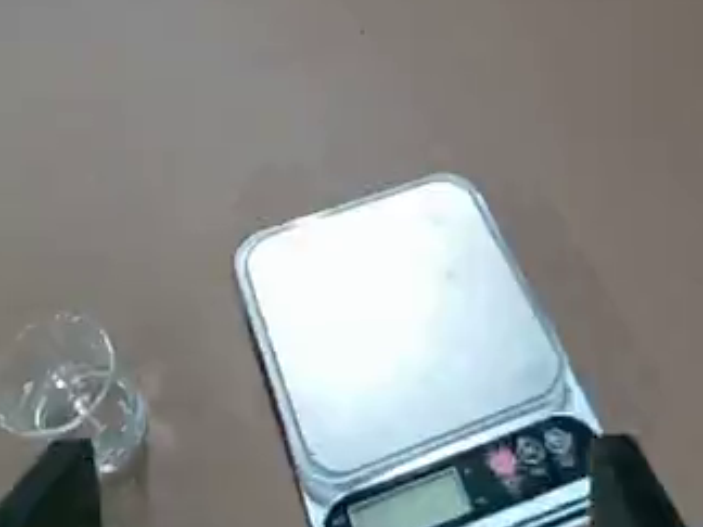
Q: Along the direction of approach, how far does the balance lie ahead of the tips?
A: 24.2 centimetres.
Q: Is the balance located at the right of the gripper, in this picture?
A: Yes.
